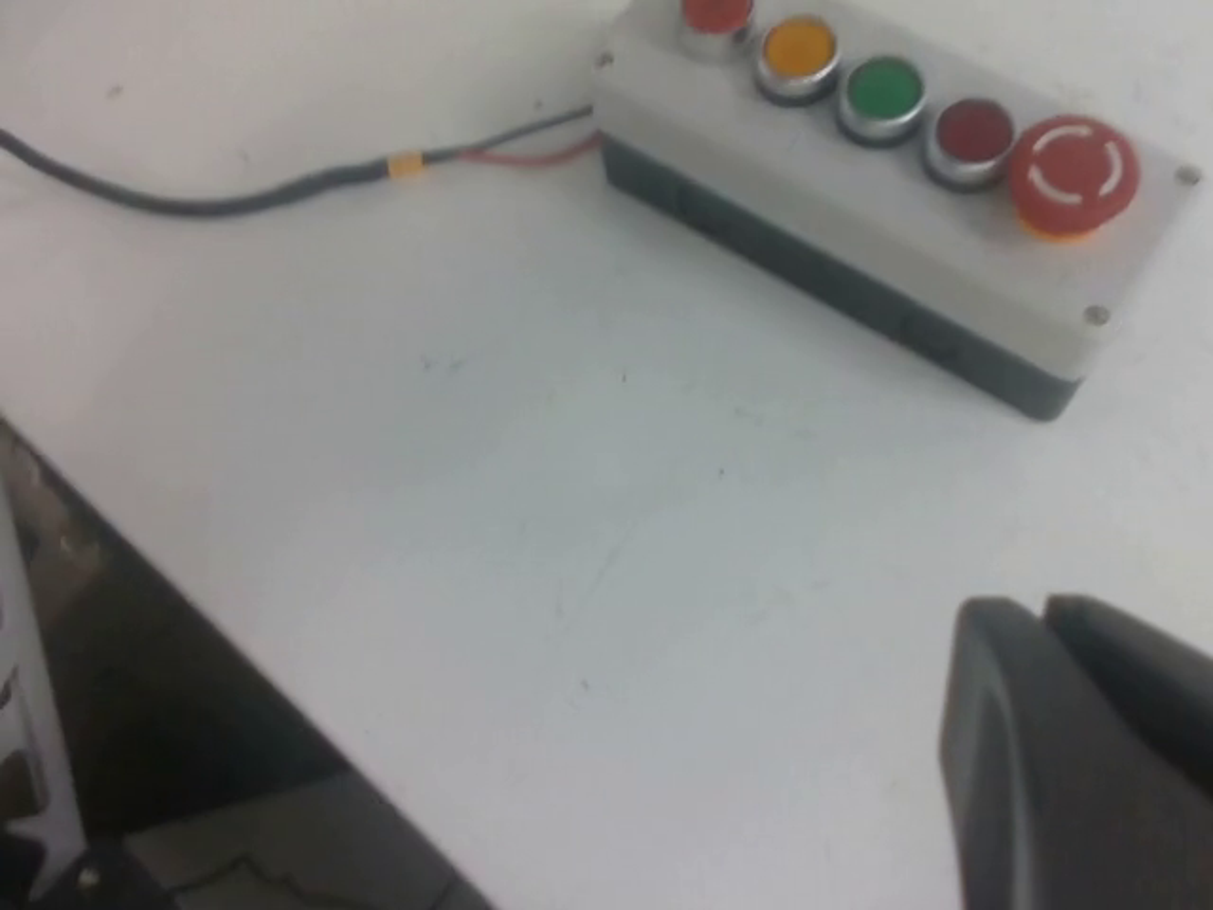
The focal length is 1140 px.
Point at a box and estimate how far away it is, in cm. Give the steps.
Position in the image: (891, 211)
Endpoints: (806, 291), (941, 47)
Span in the image = sqrt((941 - 806)^2 + (291 - 47)^2) = 279 px
Actual span ≈ 9.4 cm
Depth = focal length * actual span / span in the image = 1140 * 9.4 / 279 = 38.4 cm
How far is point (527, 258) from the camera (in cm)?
45.8
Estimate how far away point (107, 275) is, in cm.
48.4
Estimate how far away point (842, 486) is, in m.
0.409
